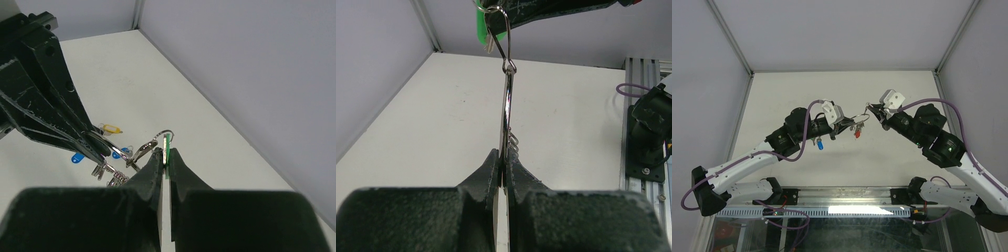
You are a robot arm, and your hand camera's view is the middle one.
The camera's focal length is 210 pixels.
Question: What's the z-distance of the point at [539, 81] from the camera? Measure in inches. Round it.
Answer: 25 inches

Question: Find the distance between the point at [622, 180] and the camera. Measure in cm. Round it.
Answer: 43 centimetres

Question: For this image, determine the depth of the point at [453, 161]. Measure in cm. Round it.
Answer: 51 centimetres

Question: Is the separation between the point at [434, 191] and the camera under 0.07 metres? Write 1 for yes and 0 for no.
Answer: 1

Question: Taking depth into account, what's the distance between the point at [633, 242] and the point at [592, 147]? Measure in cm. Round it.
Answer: 49 centimetres

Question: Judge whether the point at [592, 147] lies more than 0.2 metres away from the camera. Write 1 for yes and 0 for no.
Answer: 1

